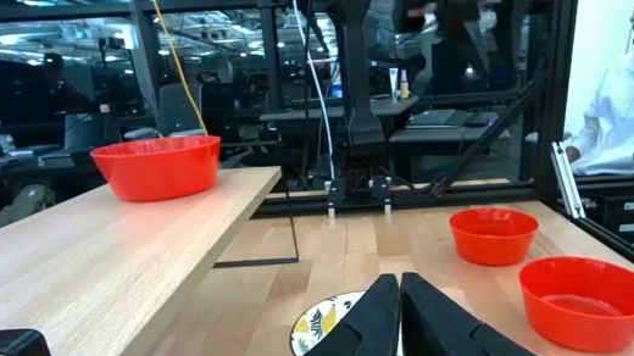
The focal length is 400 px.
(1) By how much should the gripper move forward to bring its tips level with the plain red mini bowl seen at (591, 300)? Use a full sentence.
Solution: The plain red mini bowl seen at (591, 300) lies ahead of the gripper tips, along the gripper axis, by 0.276 m.
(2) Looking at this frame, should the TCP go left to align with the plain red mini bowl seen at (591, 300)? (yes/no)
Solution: No
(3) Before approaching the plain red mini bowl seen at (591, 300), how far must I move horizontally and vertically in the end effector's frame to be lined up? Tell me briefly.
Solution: Move the gripper 0.237 m right and 0.169 m down.
